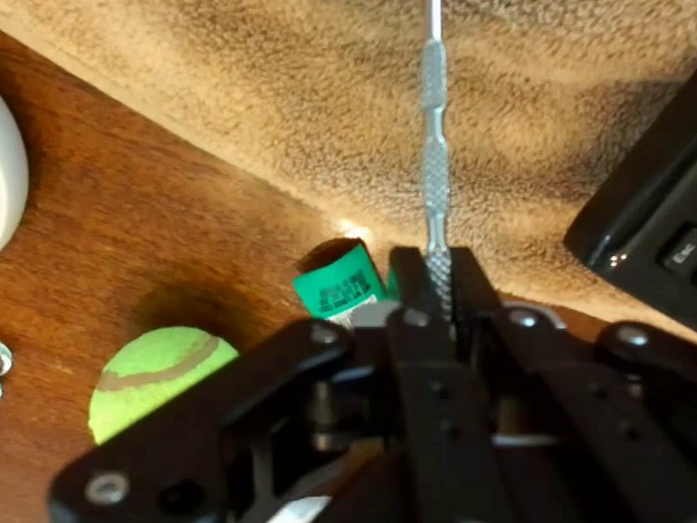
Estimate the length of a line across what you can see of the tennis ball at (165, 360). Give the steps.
True size ≈ 5.2 cm
Opposite edges: (88, 410), (208, 333)
Size in the image = √((208 - 88)² + (410 - 333)²) = 143 px
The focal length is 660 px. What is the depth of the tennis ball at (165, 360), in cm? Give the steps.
Depth = focal length × true size / size in the image = 660 × 5.2 / 143 = 24.0 cm
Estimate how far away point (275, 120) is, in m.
0.23
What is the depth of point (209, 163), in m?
0.25
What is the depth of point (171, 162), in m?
0.25
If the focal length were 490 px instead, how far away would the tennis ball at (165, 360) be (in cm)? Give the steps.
Depth = focal length × true size / size in the image = 490 × 5.2 / 143 = 17.8 cm
